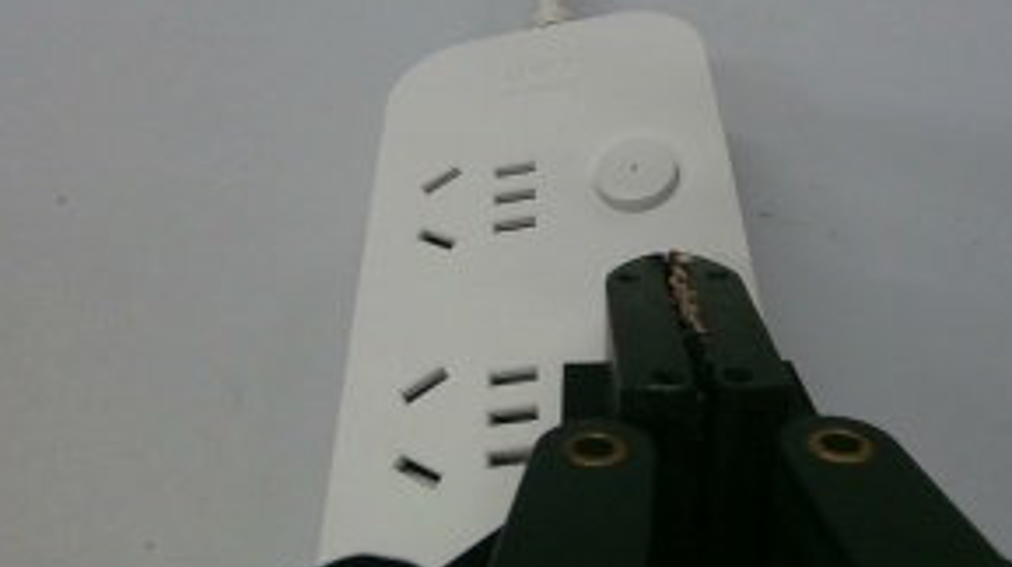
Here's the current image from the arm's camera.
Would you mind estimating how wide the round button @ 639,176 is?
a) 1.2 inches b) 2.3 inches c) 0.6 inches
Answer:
c)
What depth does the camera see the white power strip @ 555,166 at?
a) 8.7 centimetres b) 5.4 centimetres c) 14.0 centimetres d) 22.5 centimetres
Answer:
c)
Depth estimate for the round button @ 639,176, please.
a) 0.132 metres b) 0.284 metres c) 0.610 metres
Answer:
a)
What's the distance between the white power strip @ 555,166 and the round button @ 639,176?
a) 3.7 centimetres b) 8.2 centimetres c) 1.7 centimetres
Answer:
c)
